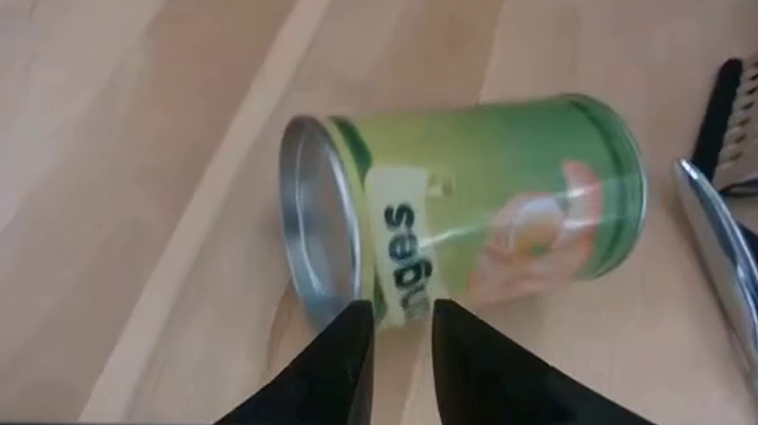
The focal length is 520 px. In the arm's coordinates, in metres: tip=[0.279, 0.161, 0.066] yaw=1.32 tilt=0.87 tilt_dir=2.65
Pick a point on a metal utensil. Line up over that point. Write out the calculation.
Metal utensil: at (739, 296)
Where the gripper would land: (324, 386)
Offset right in the image ≈ 0.182 m
Offset up in the image ≈ 0.046 m
Image right, in the arm's axes = (cos(yaw), sin(yaw)) = (cos(1.32), sin(1.32)) = (0.248, 0.969)
Image up, in the arm's axes = (-sin(yaw), cos(yaw)) = (-0.969, 0.248)
Move = offset right × image right + offset up × image up = 0.182 × (0.248, 0.969) + 0.046 × (-0.969, 0.248) = (0.001, 0.188) m
New position = tip + move = (0.279, 0.161) + (0.001, 0.188) = (0.280, 0.349) m
Distance to move = √(0.001² + 0.188²) = 0.188 m
Already lined up (within 0.02 m)? 0.188 ≥ 0.02, so no
